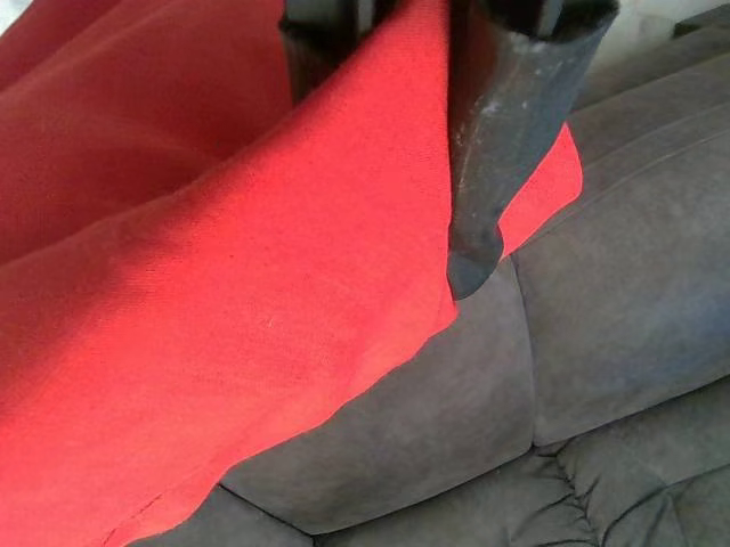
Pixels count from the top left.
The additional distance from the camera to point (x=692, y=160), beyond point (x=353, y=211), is 451 mm.
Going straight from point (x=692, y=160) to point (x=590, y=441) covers 538 mm.
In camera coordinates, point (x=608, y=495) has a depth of 785 mm.
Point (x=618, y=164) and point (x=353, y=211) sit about 564 mm from each other.
